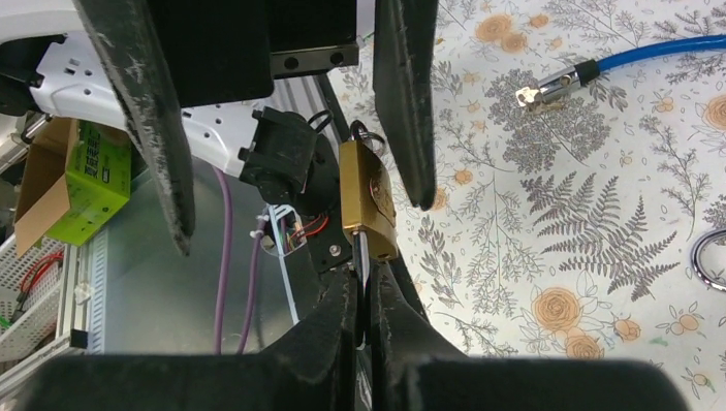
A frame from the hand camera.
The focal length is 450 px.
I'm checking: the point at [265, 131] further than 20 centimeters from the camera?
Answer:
yep
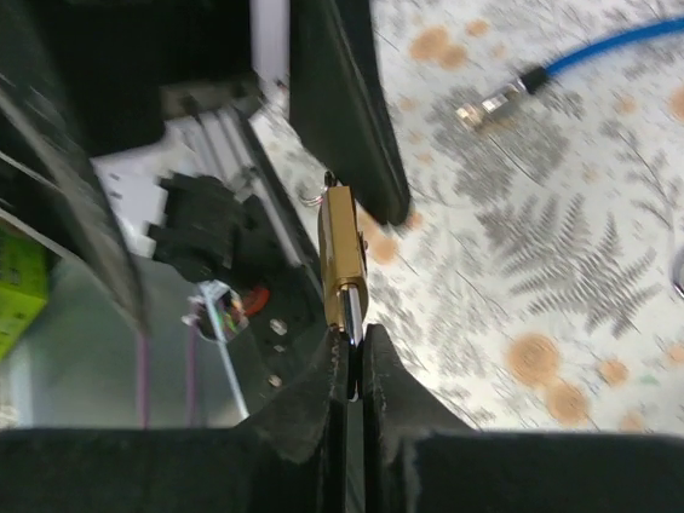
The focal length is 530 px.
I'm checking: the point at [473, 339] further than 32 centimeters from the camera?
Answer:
yep
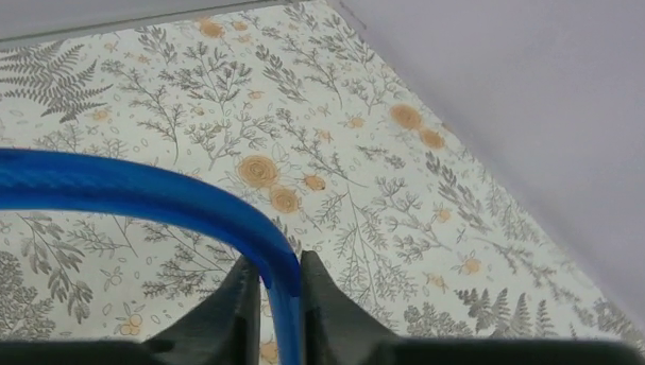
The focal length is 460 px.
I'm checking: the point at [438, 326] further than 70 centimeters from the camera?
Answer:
nope
